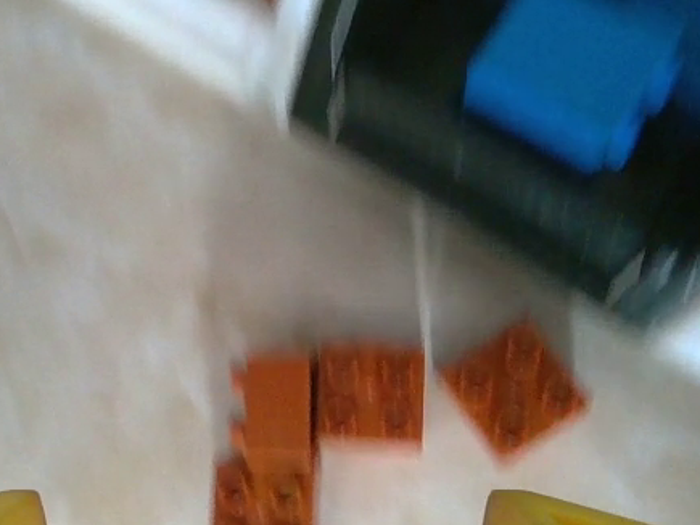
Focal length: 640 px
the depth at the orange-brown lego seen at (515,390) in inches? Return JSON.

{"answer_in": 7.1}

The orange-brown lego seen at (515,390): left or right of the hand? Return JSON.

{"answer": "right"}

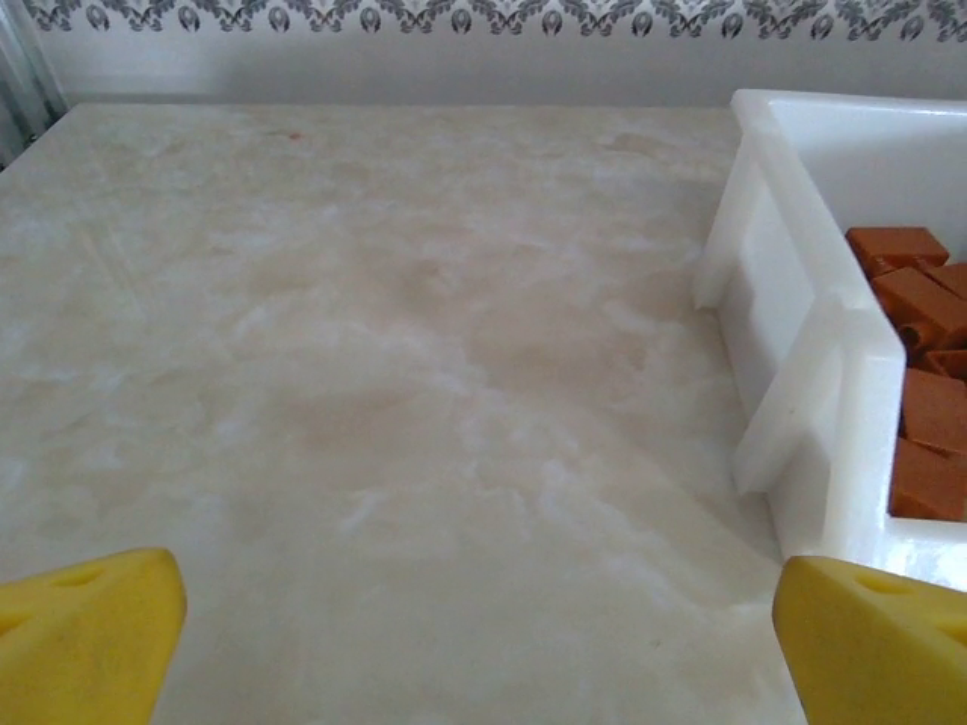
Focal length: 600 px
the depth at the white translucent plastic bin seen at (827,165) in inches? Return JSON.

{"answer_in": 8.8}

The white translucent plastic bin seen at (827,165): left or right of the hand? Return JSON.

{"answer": "right"}

